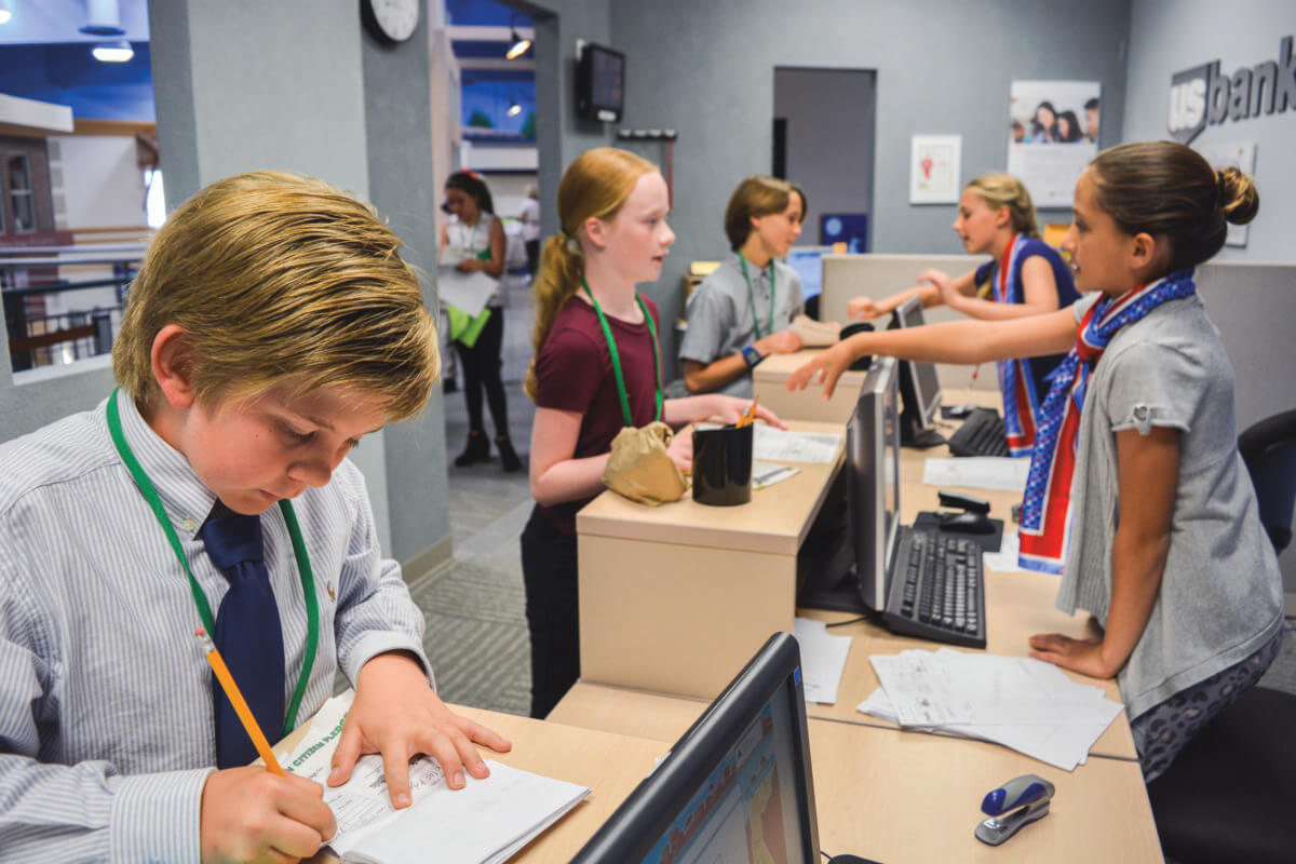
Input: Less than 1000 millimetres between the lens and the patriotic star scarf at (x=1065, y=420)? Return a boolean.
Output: False
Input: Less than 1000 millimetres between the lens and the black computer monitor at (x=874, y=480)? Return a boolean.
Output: False
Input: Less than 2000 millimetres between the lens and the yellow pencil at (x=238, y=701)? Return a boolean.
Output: True
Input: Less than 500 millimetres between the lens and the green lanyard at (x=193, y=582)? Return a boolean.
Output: False
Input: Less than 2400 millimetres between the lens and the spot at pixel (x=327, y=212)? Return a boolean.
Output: True
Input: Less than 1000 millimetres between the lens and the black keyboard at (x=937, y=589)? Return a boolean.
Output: False
